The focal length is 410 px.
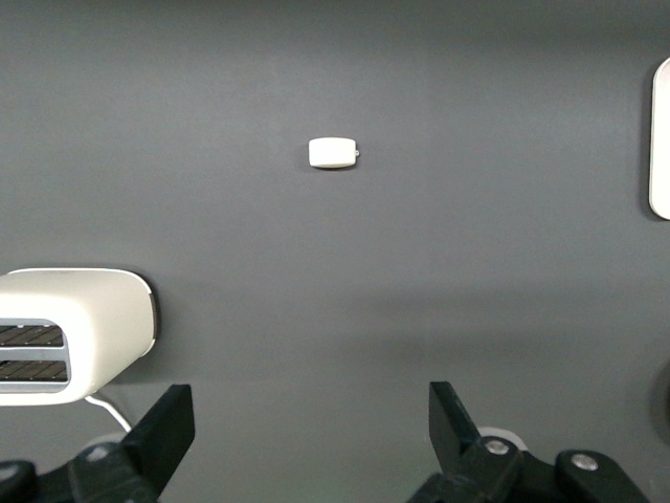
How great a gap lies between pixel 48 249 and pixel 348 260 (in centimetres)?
44.1

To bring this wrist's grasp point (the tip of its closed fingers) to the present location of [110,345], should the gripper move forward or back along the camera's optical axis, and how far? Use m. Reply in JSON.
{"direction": "forward", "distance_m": 0.308}

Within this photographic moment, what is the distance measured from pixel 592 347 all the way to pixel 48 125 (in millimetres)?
847

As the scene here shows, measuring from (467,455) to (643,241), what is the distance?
620 mm

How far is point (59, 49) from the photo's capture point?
0.55 m

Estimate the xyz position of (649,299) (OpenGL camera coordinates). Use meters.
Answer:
(0.453, -0.063, -0.585)

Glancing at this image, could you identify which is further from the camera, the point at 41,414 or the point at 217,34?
the point at 41,414

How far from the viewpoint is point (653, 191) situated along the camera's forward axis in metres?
0.56

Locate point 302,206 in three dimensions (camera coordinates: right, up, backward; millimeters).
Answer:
(-51, 69, -576)

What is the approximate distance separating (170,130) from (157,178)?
0.07 meters

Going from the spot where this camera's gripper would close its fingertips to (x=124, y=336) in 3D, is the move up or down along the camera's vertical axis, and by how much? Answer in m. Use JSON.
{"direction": "down", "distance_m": 0.039}

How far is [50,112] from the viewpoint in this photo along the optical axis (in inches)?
22.11

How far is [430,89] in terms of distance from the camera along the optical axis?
548 millimetres

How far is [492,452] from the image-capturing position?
0.338ft

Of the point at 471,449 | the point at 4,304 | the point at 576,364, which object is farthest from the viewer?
the point at 576,364

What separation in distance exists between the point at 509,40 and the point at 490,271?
314 millimetres

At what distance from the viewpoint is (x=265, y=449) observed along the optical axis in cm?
63.5

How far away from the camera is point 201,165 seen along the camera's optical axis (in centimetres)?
56.9

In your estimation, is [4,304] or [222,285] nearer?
[4,304]

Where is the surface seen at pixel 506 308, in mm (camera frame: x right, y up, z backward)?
(246, -77, -592)

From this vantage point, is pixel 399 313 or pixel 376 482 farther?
pixel 376 482

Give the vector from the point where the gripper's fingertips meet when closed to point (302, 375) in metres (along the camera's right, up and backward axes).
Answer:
(-0.045, -0.119, -0.450)

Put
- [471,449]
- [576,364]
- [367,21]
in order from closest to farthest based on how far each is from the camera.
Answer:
[471,449] → [367,21] → [576,364]

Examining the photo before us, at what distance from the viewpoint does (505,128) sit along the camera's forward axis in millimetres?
553

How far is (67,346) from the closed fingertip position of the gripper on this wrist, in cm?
40.4

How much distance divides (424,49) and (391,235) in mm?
253

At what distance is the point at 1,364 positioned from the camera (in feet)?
1.57
